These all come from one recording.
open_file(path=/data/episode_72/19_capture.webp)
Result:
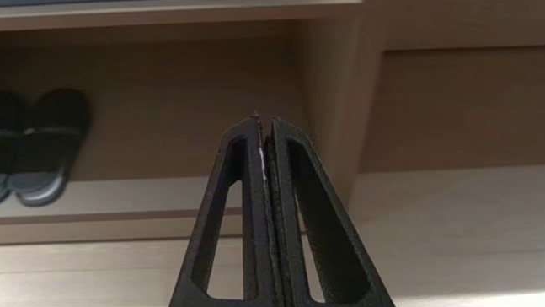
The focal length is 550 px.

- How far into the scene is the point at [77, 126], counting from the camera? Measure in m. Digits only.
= 0.964
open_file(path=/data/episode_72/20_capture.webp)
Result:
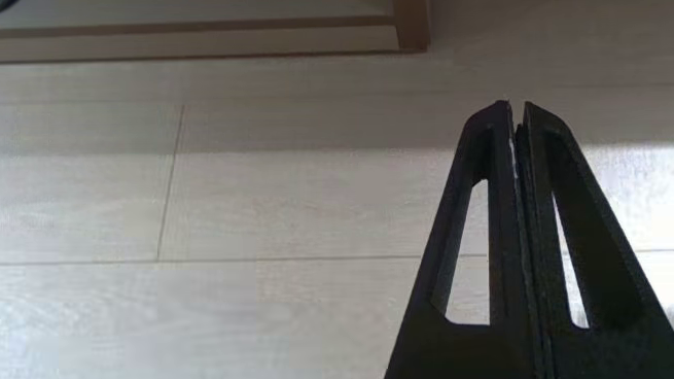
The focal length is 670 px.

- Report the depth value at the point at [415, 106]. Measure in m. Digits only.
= 0.770
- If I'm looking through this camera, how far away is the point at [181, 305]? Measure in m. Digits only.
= 0.741
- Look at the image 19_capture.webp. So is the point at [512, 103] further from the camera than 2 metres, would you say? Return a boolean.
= false
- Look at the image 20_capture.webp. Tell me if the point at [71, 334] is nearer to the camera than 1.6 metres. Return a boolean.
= true
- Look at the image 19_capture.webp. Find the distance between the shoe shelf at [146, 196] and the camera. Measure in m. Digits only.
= 0.888
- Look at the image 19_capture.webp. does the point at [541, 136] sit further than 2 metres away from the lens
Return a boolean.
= false
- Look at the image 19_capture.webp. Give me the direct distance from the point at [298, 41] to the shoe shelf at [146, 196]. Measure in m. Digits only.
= 0.440
